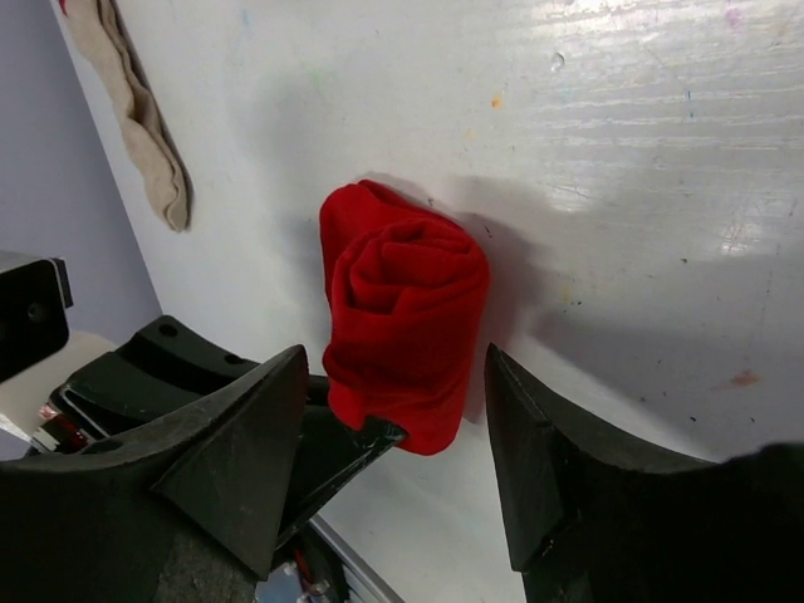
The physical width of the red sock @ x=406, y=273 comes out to 44 mm.
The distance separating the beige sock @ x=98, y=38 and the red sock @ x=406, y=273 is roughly 339 mm.
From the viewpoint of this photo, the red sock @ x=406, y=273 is 147 mm away.
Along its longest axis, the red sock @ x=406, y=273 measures 91 mm.
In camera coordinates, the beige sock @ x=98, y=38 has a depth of 340 mm.
